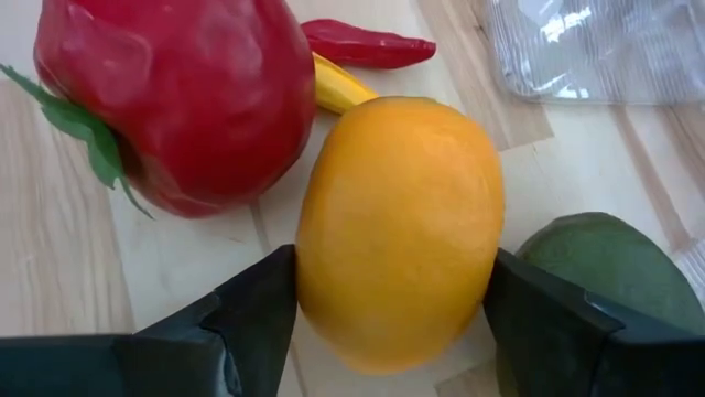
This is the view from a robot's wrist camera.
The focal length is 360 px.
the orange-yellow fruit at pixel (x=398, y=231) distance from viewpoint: 8.1 centimeters
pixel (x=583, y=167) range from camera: 15.6 centimeters
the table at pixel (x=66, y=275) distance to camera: 11.3 centimeters
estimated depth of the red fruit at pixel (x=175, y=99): 7.4 centimeters
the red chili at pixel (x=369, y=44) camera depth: 13.9 centimeters
